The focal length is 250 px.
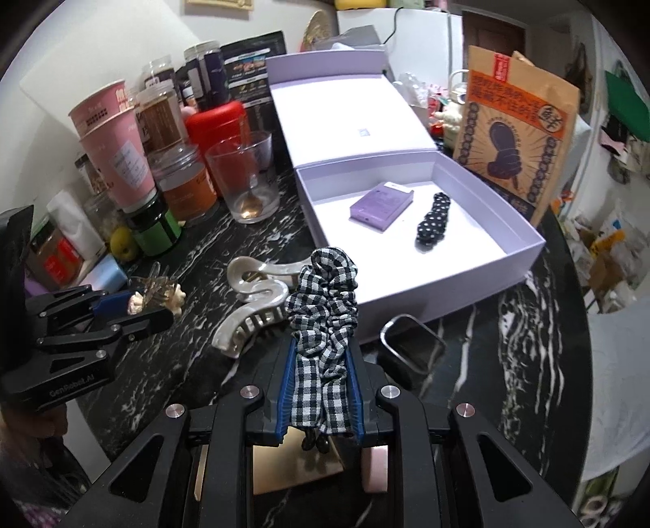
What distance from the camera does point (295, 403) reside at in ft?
0.299

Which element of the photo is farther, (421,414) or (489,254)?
(489,254)

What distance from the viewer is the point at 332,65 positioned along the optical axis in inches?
13.31

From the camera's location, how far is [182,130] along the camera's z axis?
0.281m

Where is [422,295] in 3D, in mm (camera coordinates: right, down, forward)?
(76, 14, 174)

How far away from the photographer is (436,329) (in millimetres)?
203

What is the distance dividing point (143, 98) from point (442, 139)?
60.3 centimetres

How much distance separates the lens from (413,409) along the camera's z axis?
0.215 feet

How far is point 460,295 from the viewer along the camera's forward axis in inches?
7.55

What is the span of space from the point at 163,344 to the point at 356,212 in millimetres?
268

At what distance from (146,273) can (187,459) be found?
327 millimetres

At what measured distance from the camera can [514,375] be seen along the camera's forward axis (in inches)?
6.26

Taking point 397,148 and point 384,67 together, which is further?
point 384,67

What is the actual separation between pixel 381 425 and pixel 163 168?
36.9cm

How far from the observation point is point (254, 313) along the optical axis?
19.5 centimetres

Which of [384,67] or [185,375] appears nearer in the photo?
[185,375]

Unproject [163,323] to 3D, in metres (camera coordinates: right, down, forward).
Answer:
(-0.114, 0.034, 0.154)
